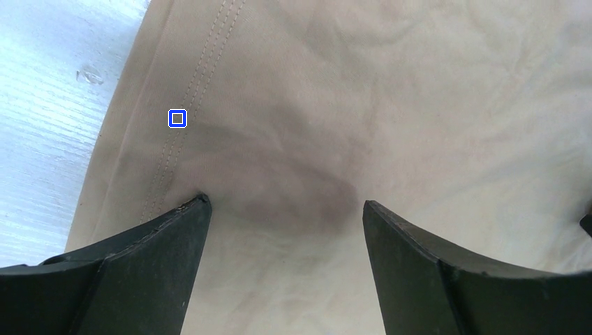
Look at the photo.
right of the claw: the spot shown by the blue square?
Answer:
no
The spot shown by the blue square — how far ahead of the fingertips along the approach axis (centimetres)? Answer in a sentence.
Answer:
The forward distance from the fingertips along the tool axis to the spot shown by the blue square is 2.1 cm.
